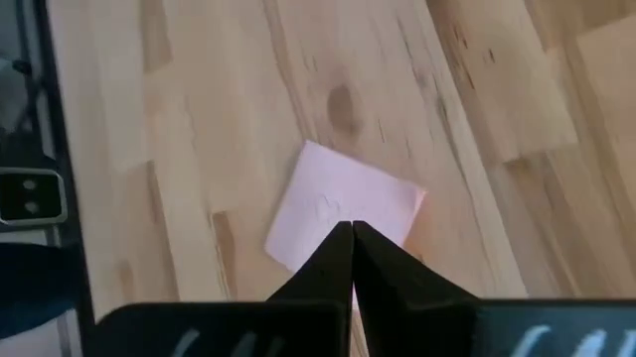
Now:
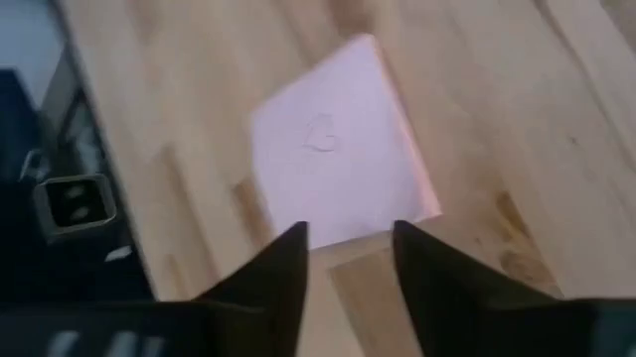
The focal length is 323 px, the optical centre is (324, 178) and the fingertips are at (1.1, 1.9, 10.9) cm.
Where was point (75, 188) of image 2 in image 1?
[30, 182]
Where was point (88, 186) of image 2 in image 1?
[41, 181]
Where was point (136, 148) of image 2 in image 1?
[109, 156]
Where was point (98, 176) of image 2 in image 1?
[55, 172]
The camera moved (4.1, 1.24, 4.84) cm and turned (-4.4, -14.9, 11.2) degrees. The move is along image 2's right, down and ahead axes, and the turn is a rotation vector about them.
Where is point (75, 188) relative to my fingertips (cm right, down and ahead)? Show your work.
Match in image 1: (30, 182)
Lens distortion: small
With the camera's turn undone = (30, 182) rotated by (4.4, 14.9, -11.2) degrees = (160, 199)
Parallax in x = 160 - 75 = 85 px
Pixels from centre = 160 - 324 = -164 px
Depth = (focal length * move right - pixels from centre * move ahead) / parallax = (323 * 4.1 - (-164) * 4.84) / 85 = (1324.3 - (-793.76)) / 85 = 2118.06 / 85 = 24.9 cm
Right of the camera: about -19.6 cm
Down from the camera: about 0.8 cm
Offset = (right, down, depth) - fingertips = (-19.6, 0.8, 24.9) - (1.1, 1.9, 10.9) = (-20.7, -1.1, 14.0) cm
Is that point where the fingertips would close? no
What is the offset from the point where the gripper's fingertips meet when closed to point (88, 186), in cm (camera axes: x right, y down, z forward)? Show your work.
Match in image 1: (41, 181)
Lens distortion: small
With the camera's turn undone = (41, 181) rotated by (4.4, 14.9, -11.2) degrees = (167, 196)
Parallax in x = 167 - 88 = 79 px
Pixels from centre = 167 - 324 = -157 px
Depth = (focal length * move right - pixels from centre * move ahead) / parallax = (323 * 4.1 - (-157) * 4.84) / 79 = (1324.3 - (-759.88)) / 79 = 2084.18 / 79 = 26.4 cm
Right of the camera: about -19.6 cm
Down from the camera: about 0.7 cm
Offset = (right, down, depth) - fingertips = (-19.6, 0.7, 26.4) - (1.1, 1.9, 10.9) = (-20.7, -1.2, 15.5) cm
Is that point where the fingertips would close? no
